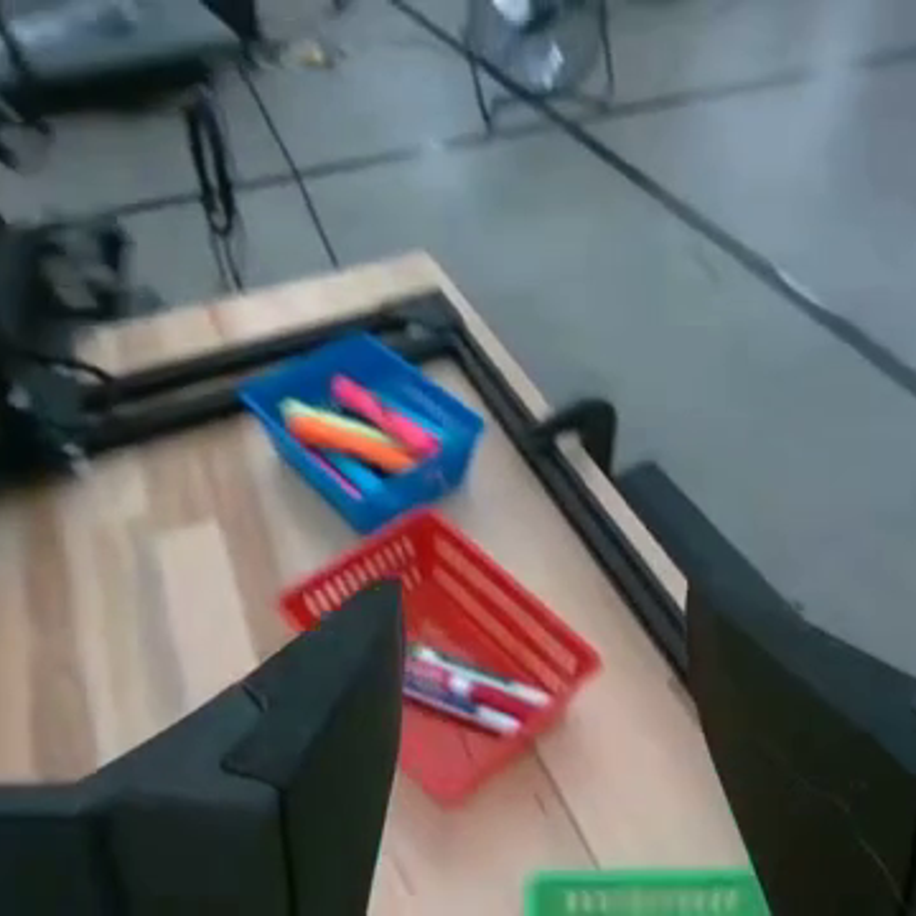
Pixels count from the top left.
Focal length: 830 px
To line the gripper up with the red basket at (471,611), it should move 0.7 centimeters left and 21.1 centimeters down.
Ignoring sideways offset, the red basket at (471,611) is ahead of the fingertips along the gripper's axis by 34.9 centimeters.
